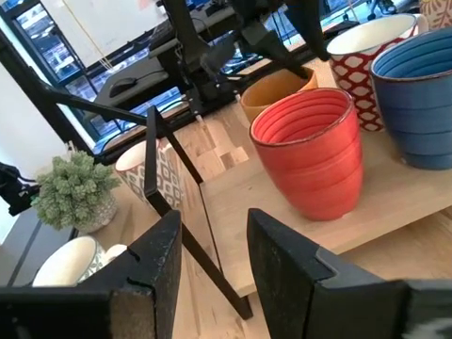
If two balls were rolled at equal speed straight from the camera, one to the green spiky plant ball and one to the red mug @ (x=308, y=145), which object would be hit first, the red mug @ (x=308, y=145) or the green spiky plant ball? the red mug
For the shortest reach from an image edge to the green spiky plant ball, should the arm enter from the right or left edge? left
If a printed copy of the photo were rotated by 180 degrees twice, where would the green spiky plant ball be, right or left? left
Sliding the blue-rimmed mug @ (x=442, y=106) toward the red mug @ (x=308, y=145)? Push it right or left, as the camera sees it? left
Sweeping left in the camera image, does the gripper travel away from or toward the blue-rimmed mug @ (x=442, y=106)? away from
